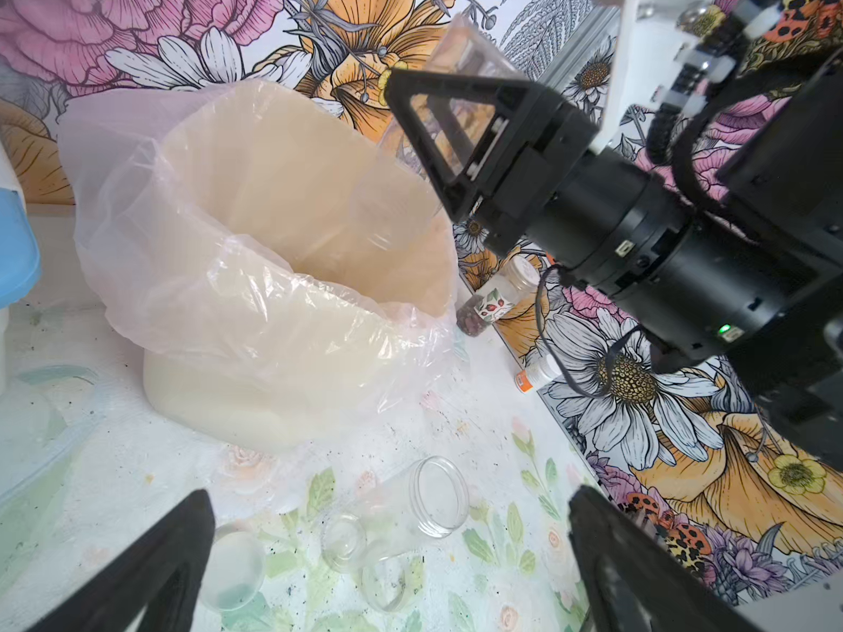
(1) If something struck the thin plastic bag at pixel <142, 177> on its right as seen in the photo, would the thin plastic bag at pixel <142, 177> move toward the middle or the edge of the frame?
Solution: the edge
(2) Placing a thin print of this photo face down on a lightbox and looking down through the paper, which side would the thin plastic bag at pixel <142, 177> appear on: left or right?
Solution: right
